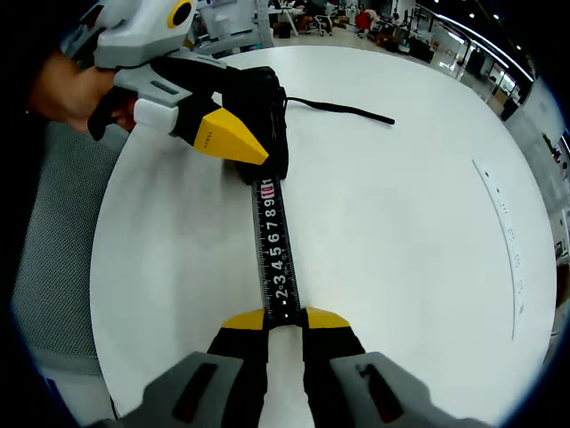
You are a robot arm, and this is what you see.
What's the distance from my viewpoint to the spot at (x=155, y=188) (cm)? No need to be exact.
around 17 centimeters
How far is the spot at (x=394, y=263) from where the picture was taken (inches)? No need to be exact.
around 5 inches
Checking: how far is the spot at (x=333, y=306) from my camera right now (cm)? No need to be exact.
around 12 centimeters
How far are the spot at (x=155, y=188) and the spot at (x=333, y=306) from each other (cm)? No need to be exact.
around 22 centimeters
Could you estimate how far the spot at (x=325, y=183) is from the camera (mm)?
around 162 millimeters
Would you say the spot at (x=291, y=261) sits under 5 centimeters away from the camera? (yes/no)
no
